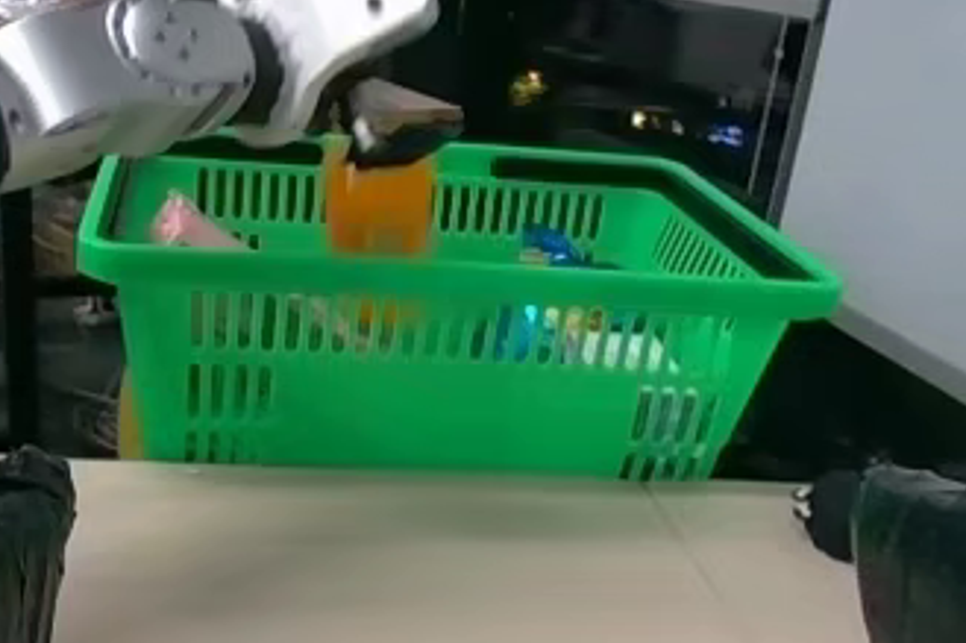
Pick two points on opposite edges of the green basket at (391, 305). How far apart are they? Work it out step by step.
Real size ~ 35.5 cm
Edges: (119, 294), (791, 322)
Apparent size = sqrt((791 - 119)**2 + (322 - 294)**2) = 673 px
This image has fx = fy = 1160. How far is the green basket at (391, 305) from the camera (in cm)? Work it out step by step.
Depth = focal length * real size / apparent size = 1160 * 35.5 / 673 = 61.2 cm
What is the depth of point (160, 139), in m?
0.455
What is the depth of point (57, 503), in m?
0.097
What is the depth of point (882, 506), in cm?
9.7
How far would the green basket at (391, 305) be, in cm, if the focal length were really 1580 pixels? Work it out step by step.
Depth = focal length * real size / apparent size = 1580 * 35.5 / 673 = 83.3 cm
